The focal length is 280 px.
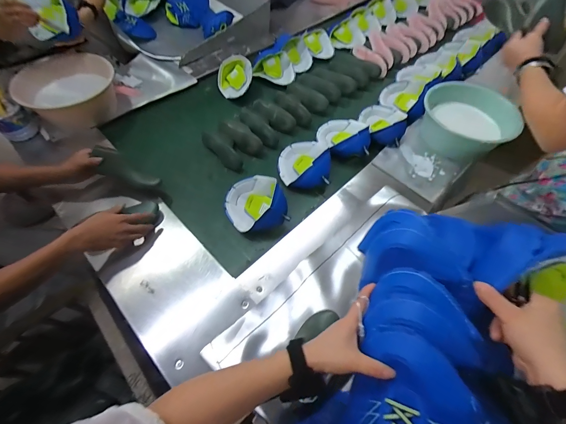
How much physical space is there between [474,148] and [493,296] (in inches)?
32.38

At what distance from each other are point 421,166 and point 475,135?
8.89 inches

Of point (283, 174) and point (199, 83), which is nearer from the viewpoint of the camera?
point (283, 174)

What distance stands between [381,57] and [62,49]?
121.8 centimetres

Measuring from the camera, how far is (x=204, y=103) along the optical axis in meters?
1.104

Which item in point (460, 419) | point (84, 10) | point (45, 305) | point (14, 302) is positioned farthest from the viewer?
point (84, 10)

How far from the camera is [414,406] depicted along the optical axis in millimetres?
330

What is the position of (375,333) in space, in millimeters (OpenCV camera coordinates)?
(125, 164, 382)

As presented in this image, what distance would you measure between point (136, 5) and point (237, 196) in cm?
113.0

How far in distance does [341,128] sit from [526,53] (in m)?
0.528

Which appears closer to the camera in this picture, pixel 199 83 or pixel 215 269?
pixel 215 269

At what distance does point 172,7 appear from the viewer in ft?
4.095

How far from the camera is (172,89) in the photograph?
116.1 cm

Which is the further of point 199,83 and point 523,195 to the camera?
point 199,83

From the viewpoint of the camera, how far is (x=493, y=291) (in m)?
0.354

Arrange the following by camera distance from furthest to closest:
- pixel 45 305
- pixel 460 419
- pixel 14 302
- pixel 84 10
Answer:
pixel 84 10
pixel 45 305
pixel 14 302
pixel 460 419

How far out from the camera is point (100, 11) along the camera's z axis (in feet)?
3.140

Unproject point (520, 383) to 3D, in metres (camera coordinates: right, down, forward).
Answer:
(0.274, 0.197, 0.325)

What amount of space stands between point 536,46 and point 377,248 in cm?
65.2

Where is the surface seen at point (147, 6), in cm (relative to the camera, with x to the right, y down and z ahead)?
(-64.4, -97.2, 133.8)

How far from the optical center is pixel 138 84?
3.655 ft

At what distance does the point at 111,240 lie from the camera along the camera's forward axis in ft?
2.350

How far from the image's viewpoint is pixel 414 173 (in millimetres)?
949
